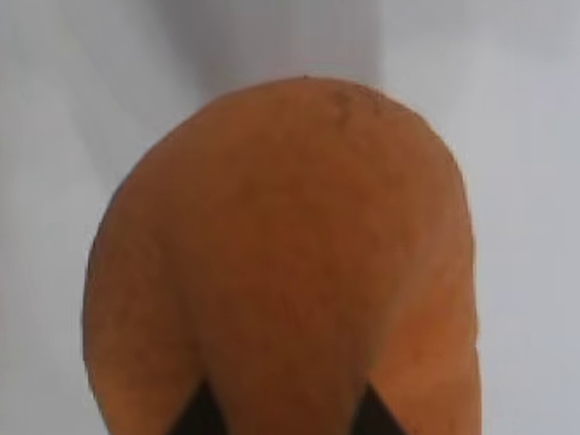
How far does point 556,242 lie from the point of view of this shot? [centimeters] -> About 19.5 centimeters.
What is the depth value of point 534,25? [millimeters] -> About 175 millimeters.
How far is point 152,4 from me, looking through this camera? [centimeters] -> About 18.8 centimeters.
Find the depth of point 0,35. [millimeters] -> About 199 millimeters.
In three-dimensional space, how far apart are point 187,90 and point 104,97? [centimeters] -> About 2.0 centimeters.
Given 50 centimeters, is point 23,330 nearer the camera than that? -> Yes.
